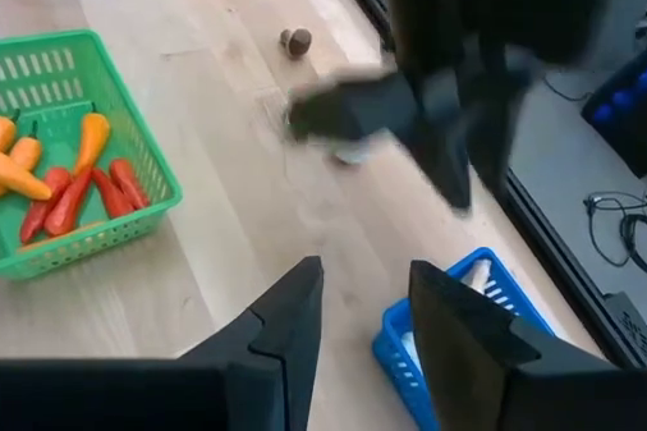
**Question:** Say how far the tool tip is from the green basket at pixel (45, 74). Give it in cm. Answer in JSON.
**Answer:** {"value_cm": 29.9}

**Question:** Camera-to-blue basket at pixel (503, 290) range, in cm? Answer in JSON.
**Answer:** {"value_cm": 31.0}

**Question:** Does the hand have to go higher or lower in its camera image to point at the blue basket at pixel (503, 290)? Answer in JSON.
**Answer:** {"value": "down"}

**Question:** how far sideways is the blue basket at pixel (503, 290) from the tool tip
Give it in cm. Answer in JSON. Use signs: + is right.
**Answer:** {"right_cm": 11.7}

